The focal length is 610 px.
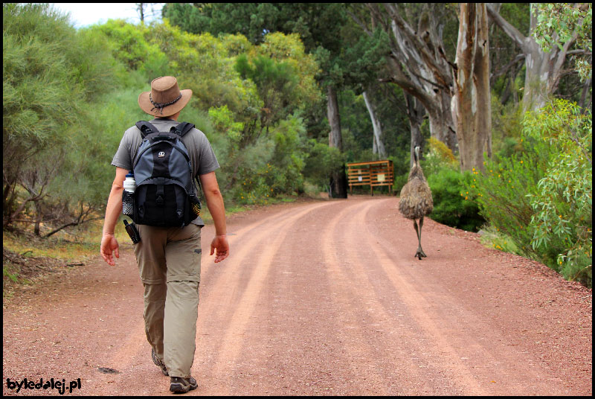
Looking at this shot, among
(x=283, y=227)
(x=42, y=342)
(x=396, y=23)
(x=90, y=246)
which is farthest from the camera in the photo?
(x=396, y=23)

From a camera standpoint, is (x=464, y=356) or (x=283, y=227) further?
(x=283, y=227)

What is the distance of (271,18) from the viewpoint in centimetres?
3384

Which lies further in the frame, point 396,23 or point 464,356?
point 396,23

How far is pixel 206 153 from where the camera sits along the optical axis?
4535 mm

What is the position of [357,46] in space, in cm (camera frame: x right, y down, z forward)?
(349, -890, 3559)

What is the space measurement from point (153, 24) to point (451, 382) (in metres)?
23.1

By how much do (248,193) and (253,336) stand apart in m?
22.3

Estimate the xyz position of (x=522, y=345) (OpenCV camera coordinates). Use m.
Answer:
(2.13, 1.38, 5.80)

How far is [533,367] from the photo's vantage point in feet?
16.6

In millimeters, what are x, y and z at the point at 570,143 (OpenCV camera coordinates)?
(3874, -798, 8688)

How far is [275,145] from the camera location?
2966cm

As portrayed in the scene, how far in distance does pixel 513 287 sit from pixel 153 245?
609 cm

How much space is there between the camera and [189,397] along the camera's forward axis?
412 cm

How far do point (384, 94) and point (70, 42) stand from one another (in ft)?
125

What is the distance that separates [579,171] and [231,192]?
1863 cm

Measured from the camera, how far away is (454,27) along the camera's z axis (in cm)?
3928

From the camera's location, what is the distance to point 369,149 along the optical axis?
222 ft

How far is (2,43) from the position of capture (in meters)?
8.23

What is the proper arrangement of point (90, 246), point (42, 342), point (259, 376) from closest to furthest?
point (259, 376), point (42, 342), point (90, 246)

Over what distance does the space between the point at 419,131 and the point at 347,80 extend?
11210 millimetres

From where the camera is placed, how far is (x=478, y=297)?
823cm

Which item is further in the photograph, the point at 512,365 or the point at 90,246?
the point at 90,246
